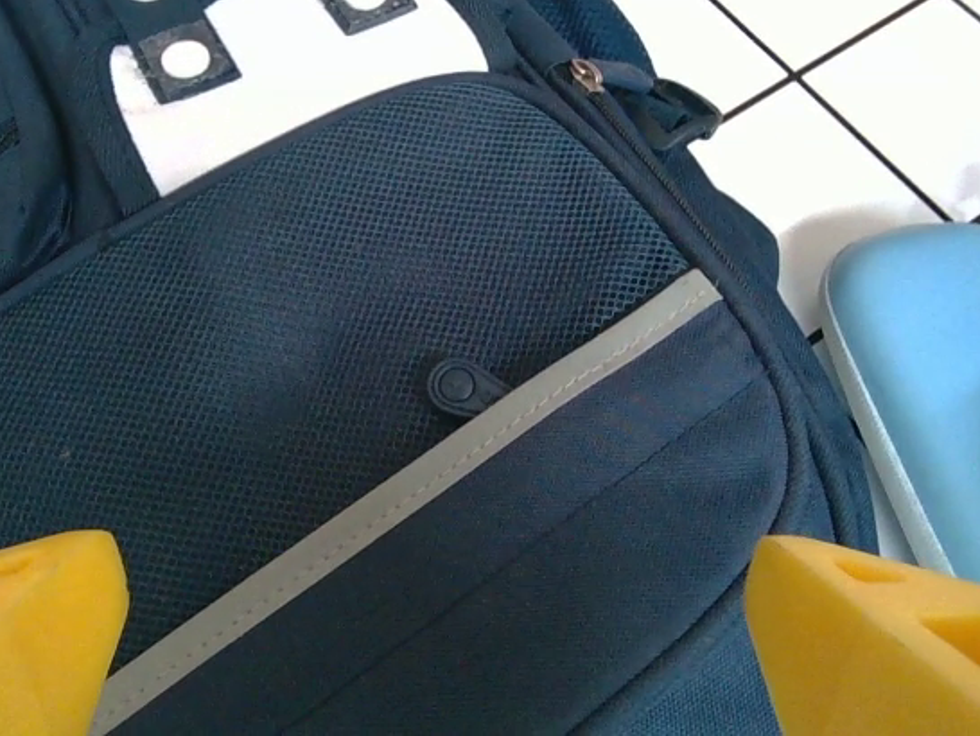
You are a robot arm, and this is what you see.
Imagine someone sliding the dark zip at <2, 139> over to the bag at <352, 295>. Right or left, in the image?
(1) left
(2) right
2

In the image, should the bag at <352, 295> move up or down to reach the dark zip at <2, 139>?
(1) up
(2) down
1

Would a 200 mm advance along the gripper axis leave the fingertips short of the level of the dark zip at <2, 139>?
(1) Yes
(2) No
2

